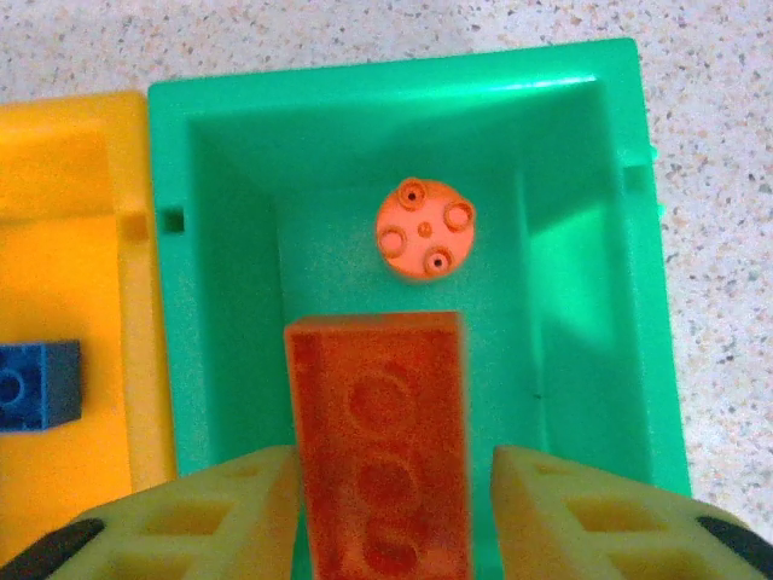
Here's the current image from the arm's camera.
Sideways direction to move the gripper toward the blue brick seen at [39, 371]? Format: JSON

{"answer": "left"}

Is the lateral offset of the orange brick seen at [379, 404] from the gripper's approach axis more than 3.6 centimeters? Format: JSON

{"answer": false}

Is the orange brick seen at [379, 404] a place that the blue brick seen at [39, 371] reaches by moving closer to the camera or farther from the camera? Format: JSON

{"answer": "closer"}

